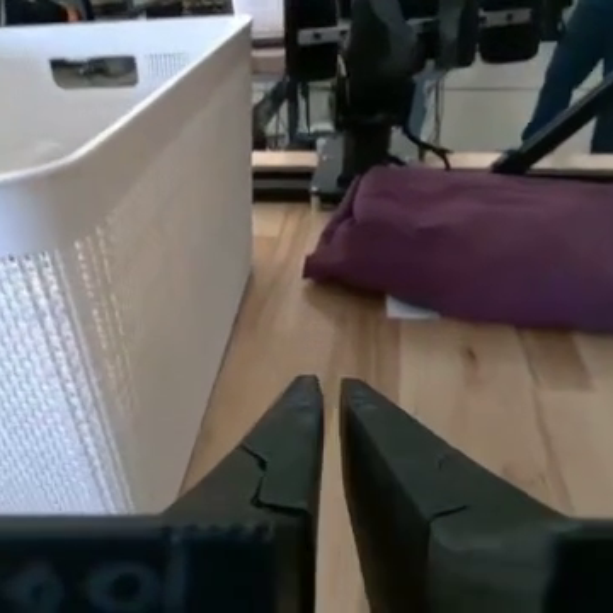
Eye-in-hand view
- how far r the fingers from the maroon cloth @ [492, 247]
- 38.7 cm
